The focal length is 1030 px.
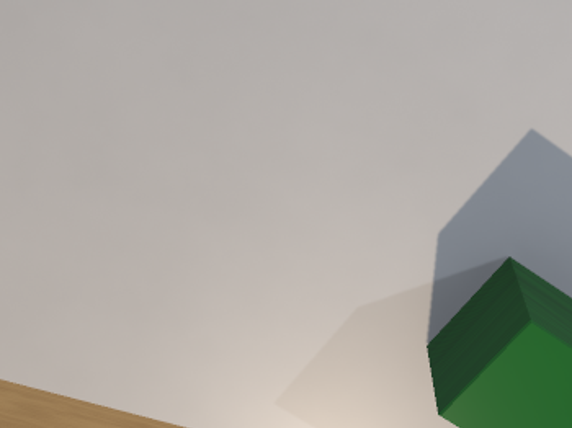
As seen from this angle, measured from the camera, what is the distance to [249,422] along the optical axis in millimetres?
516

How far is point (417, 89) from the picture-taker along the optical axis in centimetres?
43.4

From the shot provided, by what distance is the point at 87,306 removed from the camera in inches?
19.21

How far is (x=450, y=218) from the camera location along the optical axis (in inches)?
18.15

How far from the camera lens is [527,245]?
0.466 meters

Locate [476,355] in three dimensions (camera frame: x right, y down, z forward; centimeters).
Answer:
(8.2, 6.1, 44.5)

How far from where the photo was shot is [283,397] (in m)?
0.509

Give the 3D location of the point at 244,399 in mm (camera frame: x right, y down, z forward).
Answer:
(-20, 91, 510)

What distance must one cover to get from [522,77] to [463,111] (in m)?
0.028

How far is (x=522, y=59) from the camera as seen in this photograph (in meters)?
0.426

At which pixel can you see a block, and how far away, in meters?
[528,370], 0.432 meters

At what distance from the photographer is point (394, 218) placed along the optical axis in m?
0.462
